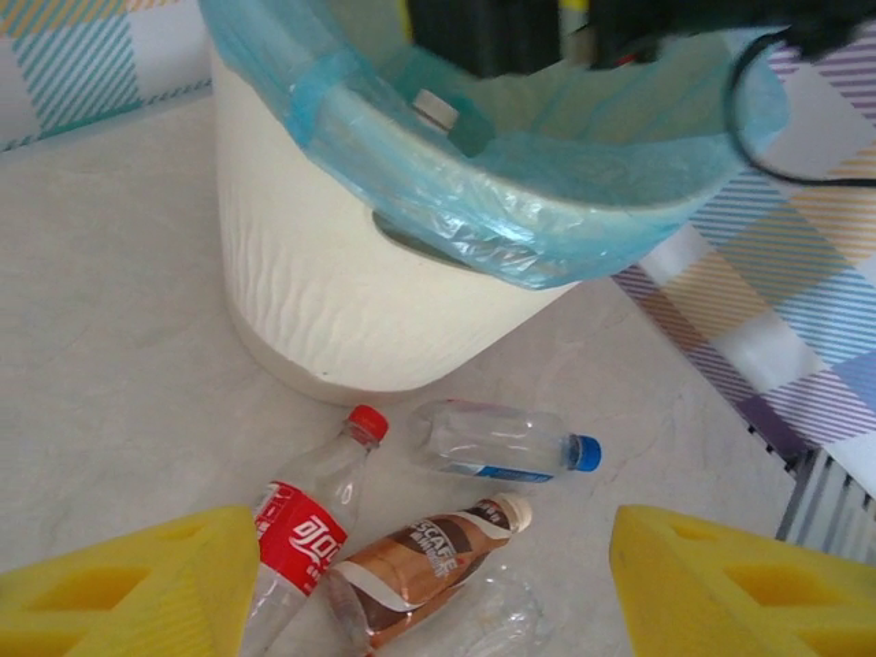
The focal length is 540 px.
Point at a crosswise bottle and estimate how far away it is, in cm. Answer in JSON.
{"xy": [500, 441], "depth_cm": 42.1}
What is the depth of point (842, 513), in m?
0.592
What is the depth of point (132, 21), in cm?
43.0
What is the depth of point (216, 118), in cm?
25.3
